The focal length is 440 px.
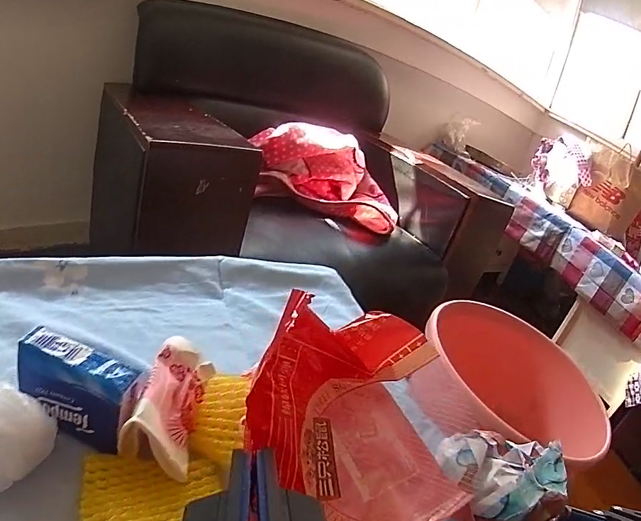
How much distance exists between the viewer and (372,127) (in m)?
1.369

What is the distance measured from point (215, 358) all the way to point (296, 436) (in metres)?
0.204

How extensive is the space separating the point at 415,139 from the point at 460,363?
1567mm

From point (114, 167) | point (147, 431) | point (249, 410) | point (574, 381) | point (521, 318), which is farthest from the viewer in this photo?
point (521, 318)

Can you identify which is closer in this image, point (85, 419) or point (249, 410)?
point (249, 410)

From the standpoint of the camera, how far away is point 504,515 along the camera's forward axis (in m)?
0.145

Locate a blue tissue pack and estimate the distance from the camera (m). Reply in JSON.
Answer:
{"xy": [74, 389], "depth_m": 0.198}

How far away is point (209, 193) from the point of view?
0.644 metres

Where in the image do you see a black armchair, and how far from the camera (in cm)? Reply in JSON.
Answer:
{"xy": [258, 77], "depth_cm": 112.0}

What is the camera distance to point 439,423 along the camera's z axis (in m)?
0.332

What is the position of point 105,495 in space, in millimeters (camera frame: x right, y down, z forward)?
(-108, 117, 178)

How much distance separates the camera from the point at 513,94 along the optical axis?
6.437 ft

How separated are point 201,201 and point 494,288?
1760 millimetres

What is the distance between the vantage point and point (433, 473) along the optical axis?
0.493 ft

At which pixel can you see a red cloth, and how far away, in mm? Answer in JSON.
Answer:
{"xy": [322, 169], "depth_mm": 1056}

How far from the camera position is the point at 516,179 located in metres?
1.818

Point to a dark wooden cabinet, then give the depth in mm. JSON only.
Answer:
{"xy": [173, 169], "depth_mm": 596}

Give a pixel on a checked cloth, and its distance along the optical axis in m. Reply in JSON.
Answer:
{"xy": [591, 254], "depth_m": 1.363}

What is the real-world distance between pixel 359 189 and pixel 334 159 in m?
0.198

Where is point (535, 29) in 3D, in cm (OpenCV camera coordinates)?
(117.8, -128.7, 191.0)

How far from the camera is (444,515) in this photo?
0.133 meters

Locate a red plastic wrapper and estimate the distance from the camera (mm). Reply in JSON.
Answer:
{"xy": [329, 410], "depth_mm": 145}

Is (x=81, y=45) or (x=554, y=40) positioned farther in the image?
(x=554, y=40)
